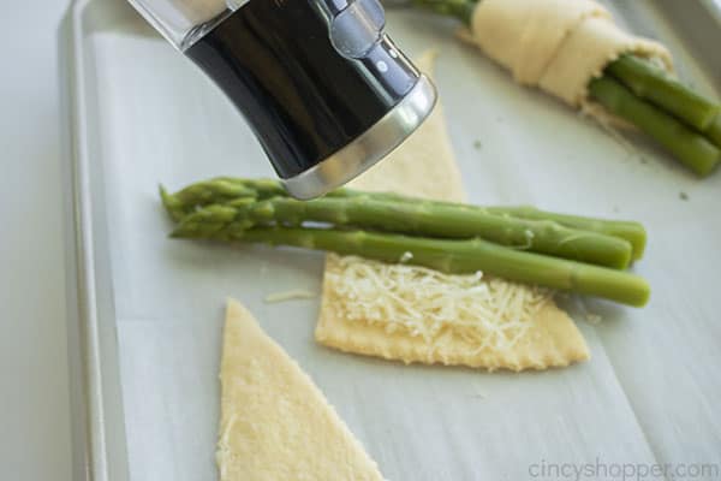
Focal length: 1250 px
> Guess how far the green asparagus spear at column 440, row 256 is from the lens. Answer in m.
0.410
